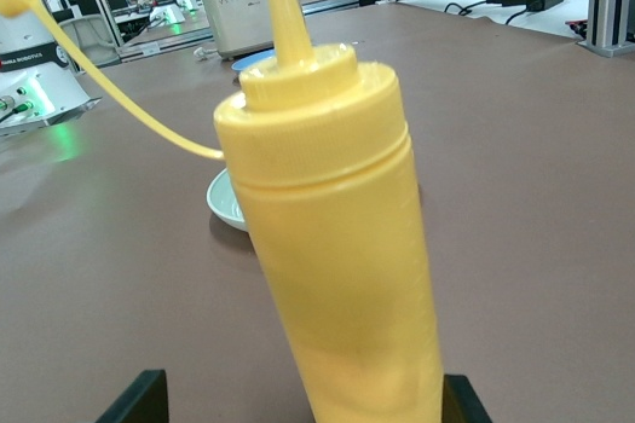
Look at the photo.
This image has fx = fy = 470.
### Tell me: left or right, which way does the plate seen at [220, 197] have to move in this photo to be in line with the gripper?
Right.

### Is the bottle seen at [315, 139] located at a straight-line distance greater than 8 in from the gripper's fingertips? Answer yes or no.
No.

### Avoiding the plate seen at [220, 197]: gripper up or down in frame?
Down.

### Thinking about the plate seen at [220, 197], would the bottle need to go farther away from the camera or closer to the camera to end up in the same spot?
Farther.

